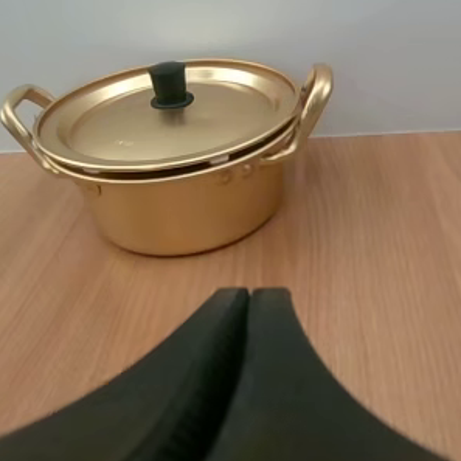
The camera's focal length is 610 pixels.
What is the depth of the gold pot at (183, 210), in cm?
37.6
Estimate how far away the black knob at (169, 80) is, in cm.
38.5
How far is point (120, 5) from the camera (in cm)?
45.2
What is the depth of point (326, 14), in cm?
45.2
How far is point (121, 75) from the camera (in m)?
0.434
